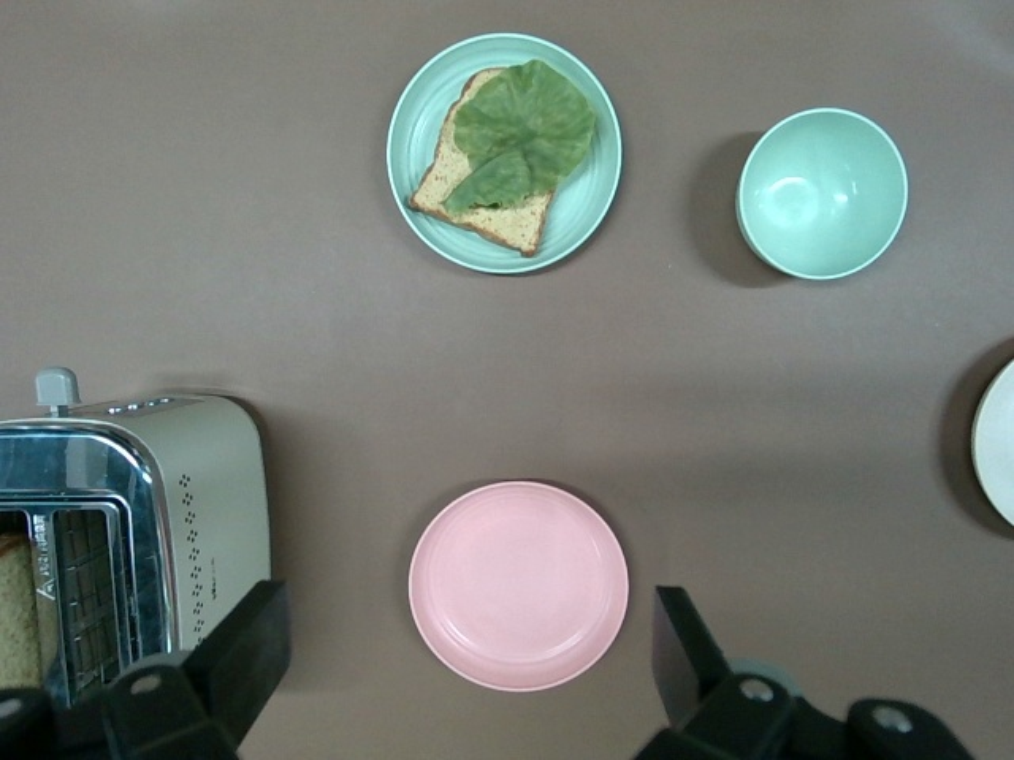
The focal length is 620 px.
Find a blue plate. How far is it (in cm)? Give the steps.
Pixel: (587, 193)
Edges: (503, 34), (503, 273)
Size in the image = 273 - 34 = 239 px
Actual size ~ 20.1 cm
Depth = focal length * actual size / size in the image = 620 * 20.1 / 239 = 52.1 cm
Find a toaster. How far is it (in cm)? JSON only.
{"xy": [135, 497], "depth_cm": 39.0}
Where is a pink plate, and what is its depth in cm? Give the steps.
Pixel: (518, 569)
Edges: (409, 586), (628, 586)
Size in the image = 628 - 409 = 219 px
Actual size ~ 19.9 cm
Depth = focal length * actual size / size in the image = 620 * 19.9 / 219 = 56.3 cm
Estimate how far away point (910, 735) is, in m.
0.092
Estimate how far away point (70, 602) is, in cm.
41.9
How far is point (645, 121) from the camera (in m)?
0.535
